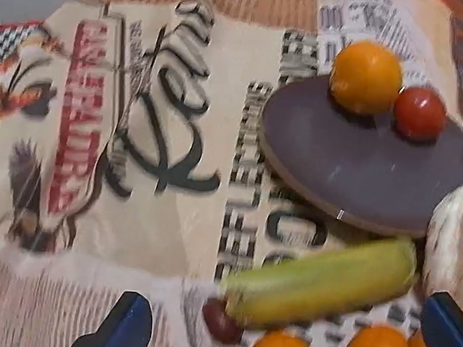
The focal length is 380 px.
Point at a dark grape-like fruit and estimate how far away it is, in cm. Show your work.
Pixel: (221, 321)
Endpoints: (206, 301), (234, 344)
Apparent size = sqrt((234 - 206)^2 + (344 - 301)^2) = 51 px
Physical size: about 2.8 cm
Distance = focal length * physical size / apparent size = 380 * 2.8 / 51 = 20.9 cm
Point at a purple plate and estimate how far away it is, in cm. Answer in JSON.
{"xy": [360, 167], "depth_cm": 29.2}
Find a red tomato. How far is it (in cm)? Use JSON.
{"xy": [419, 114], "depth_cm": 30.4}
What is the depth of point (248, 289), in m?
0.186
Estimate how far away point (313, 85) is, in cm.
33.5
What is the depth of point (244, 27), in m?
0.415
